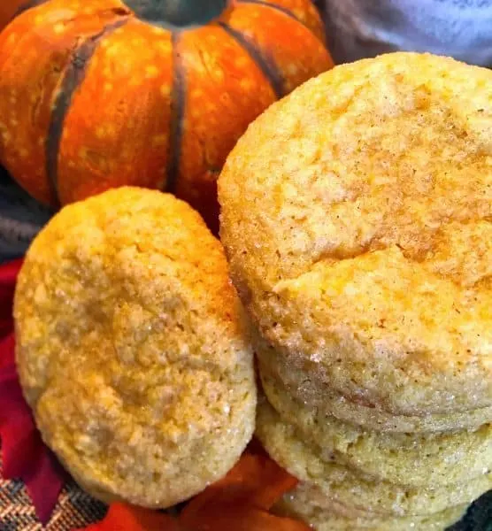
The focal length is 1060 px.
Measured from the camera, the single cookie located at (134, 347) is twenty-four centimetres away.
The distance from the camera to the spot at (265, 227) is twenty-one centimetres.
From where the picture was taken, the spot at (254, 234) is about twenty-one centimetres away.
The spot at (163, 92) has a depth from the camera of twenty-five centimetres.
The single cookie located at (134, 347) and the spot at (254, 234) are five centimetres apart.
The spot at (122, 164) lies at roughly twenty-six centimetres from the camera.
In the real scene, the spot at (122, 164) and the spot at (163, 92) are separated by two centimetres, point to point.
